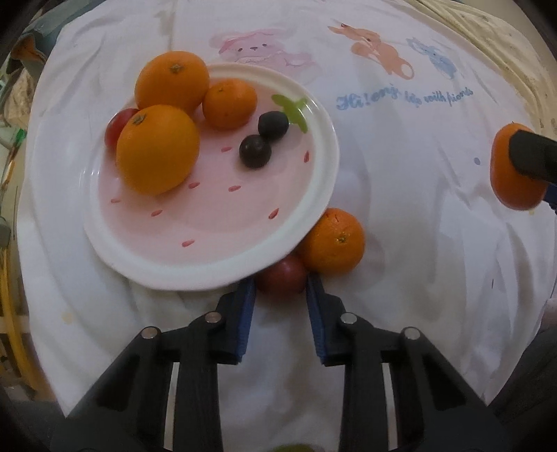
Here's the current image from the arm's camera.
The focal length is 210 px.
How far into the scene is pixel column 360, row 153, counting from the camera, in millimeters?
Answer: about 156 mm
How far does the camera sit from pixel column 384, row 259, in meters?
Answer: about 0.133 m
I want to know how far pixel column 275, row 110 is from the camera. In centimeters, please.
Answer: about 16.2 cm
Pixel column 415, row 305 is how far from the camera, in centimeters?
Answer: about 12.1 cm
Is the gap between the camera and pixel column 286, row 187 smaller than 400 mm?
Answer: yes
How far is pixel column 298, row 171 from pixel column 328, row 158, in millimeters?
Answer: about 23 mm
